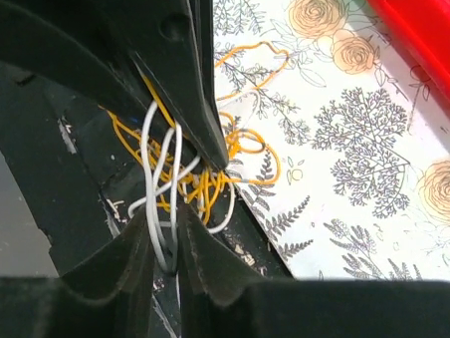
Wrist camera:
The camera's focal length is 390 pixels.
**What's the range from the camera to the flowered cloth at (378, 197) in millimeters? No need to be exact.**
Approx. 242 millimeters.

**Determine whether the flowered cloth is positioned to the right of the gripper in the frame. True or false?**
True.

